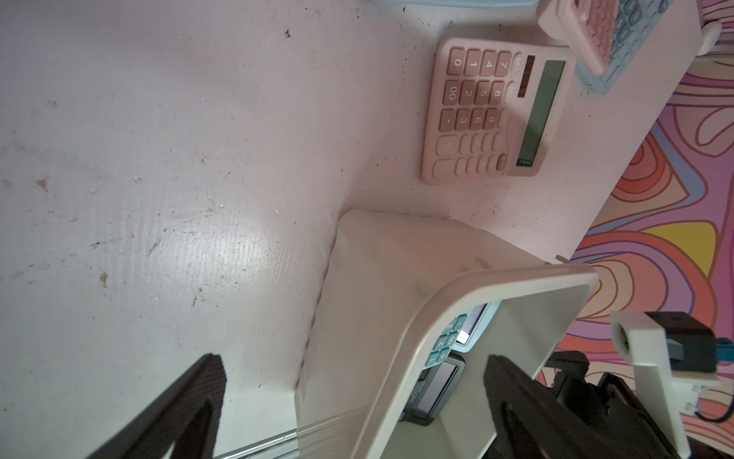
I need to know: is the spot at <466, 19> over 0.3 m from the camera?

no

